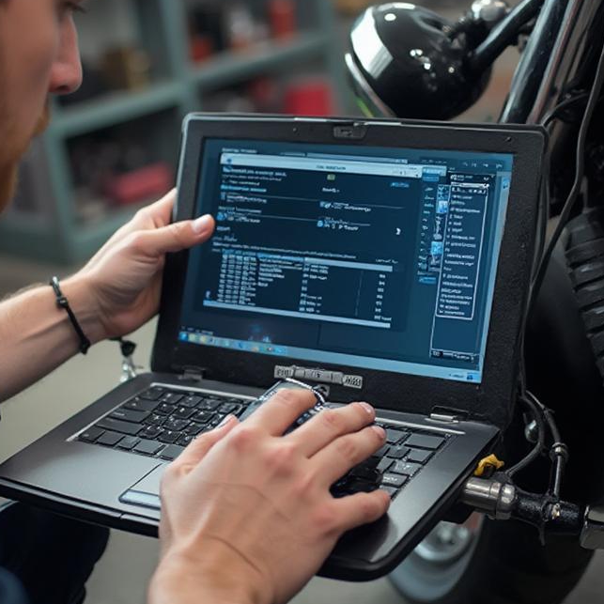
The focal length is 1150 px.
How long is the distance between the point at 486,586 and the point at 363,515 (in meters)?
0.62

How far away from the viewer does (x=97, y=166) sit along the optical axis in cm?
379

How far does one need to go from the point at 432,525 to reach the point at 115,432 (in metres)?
0.34

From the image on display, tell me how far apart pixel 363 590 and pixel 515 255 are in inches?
33.6

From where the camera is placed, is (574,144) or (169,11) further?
(169,11)

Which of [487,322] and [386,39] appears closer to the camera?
[487,322]

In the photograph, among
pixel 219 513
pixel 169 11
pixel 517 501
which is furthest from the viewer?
pixel 169 11

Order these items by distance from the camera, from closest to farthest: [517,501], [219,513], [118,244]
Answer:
[219,513] → [517,501] → [118,244]

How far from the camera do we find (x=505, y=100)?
3.91 feet

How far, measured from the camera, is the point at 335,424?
2.90 feet

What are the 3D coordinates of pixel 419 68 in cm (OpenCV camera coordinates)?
(13, -26, 125)

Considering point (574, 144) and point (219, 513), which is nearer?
point (219, 513)

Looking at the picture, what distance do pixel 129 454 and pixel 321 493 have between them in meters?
0.26

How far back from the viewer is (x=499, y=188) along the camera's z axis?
1.03m

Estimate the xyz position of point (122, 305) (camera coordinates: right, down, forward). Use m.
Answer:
(-0.19, 0.00, 1.23)

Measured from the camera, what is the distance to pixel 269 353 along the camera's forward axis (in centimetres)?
113

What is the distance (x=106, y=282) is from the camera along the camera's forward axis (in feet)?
3.94

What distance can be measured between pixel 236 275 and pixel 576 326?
35 centimetres

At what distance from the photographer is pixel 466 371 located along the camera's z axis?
3.38ft

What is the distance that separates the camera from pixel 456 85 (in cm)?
126

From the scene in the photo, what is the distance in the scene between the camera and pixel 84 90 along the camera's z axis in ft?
12.0

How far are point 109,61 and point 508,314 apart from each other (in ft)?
9.96

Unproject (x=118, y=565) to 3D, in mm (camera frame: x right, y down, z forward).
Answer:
(-293, 421, 1860)
